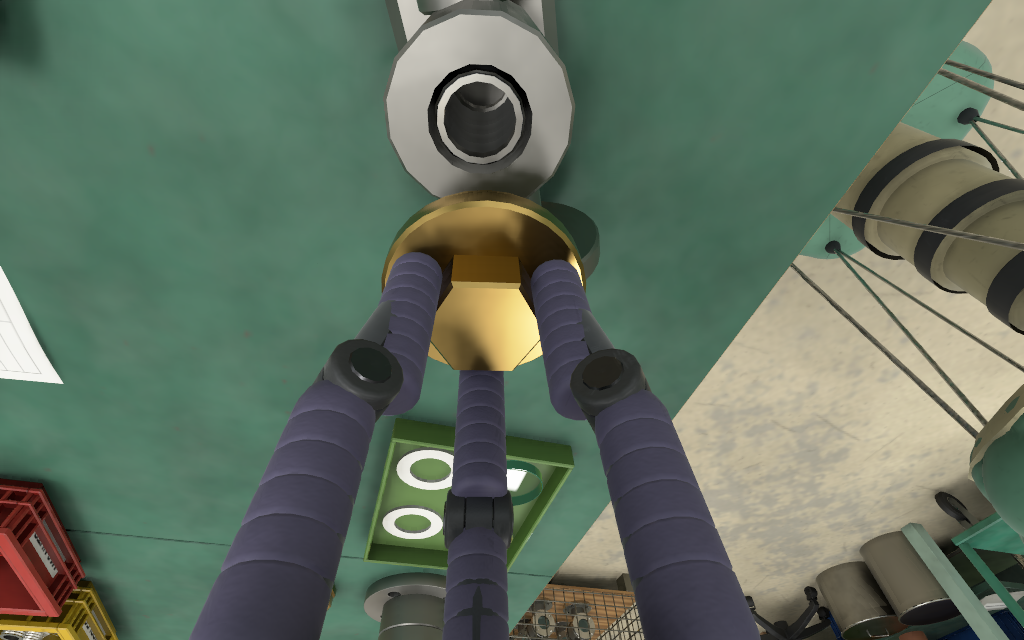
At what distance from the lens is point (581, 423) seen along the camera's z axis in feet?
1.276

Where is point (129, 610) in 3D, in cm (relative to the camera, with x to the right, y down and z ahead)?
(-45.9, 34.8, 56.5)

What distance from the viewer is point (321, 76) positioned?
0.225 metres

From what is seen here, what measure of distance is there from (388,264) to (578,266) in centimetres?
5.5

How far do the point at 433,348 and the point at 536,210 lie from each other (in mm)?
57

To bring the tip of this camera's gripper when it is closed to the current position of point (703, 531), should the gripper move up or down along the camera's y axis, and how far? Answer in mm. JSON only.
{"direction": "down", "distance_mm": 25}

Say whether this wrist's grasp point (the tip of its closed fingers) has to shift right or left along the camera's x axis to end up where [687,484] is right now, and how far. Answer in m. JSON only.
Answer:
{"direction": "right", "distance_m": 0.034}

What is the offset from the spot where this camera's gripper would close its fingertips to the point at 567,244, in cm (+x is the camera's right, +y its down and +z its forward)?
(2.3, -2.5, 0.3)

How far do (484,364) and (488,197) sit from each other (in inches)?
1.86

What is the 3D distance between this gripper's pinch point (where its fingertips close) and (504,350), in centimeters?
0.9

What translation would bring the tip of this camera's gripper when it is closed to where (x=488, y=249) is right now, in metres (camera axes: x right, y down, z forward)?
(0.001, -0.023, 0.003)

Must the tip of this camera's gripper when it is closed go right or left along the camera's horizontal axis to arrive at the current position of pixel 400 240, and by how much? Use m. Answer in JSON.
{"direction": "left", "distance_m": 0.023}

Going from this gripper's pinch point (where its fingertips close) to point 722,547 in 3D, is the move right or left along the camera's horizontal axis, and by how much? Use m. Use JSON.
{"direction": "right", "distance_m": 0.036}

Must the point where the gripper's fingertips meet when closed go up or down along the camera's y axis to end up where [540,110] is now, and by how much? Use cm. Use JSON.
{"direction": "up", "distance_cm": 6.8}

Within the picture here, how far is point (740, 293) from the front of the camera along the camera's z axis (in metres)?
0.314

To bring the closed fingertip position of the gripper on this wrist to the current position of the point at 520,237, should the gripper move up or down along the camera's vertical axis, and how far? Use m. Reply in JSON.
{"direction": "up", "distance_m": 0.026}

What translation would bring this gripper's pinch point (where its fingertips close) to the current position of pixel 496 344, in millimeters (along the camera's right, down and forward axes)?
(3, 3, 3)

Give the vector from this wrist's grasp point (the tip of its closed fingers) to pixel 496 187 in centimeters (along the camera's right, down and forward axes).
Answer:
(0.2, -4.9, 3.0)

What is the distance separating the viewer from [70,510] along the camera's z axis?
433 millimetres

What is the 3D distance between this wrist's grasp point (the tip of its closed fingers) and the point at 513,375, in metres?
0.225
